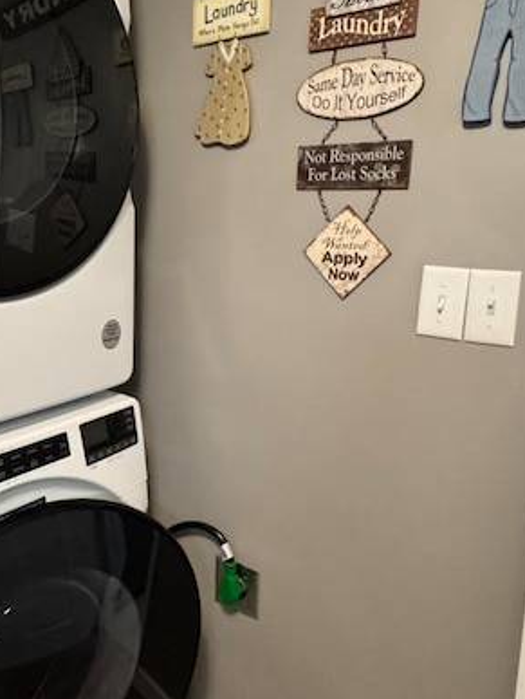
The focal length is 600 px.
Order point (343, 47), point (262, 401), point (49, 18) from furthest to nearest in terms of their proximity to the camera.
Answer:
1. point (262, 401)
2. point (343, 47)
3. point (49, 18)

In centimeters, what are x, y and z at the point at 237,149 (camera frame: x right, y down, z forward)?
(-6, -39, 117)

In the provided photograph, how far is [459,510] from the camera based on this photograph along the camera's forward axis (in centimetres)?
108

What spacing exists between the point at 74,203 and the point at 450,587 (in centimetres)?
91

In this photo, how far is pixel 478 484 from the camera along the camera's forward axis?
106 centimetres

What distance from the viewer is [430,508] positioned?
111 cm

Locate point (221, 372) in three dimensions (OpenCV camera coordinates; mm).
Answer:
(-97, 46, 1268)

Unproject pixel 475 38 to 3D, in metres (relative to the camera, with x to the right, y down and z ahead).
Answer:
(0.32, -0.48, 0.95)

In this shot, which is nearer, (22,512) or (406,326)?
(22,512)

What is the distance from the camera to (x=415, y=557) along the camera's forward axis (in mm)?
1130

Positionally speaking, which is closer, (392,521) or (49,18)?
(49,18)

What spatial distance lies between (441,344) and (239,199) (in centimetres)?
47

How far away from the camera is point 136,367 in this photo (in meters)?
1.40

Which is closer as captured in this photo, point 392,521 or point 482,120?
point 482,120

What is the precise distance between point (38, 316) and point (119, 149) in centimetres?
33

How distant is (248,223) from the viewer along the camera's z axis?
1.18 meters

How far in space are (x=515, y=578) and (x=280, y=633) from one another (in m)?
0.50

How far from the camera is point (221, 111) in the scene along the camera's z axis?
3.80 ft

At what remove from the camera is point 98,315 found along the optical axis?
39.9 inches

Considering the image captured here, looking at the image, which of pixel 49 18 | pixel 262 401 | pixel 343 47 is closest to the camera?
pixel 49 18

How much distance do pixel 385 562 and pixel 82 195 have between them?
2.78 ft

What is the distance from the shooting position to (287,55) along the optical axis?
3.58 feet

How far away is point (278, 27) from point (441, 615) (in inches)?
42.9
